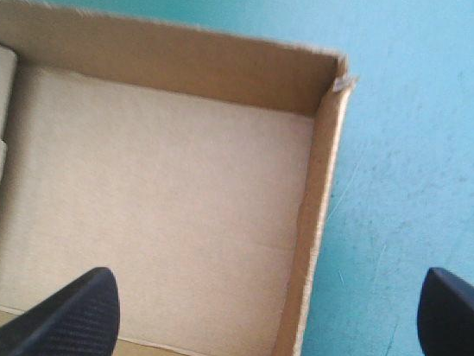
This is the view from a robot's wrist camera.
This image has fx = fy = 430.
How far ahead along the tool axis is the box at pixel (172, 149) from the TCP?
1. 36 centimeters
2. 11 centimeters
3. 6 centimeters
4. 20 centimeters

4. 20 centimeters

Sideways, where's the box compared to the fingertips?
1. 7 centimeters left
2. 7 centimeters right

1. 7 centimeters left

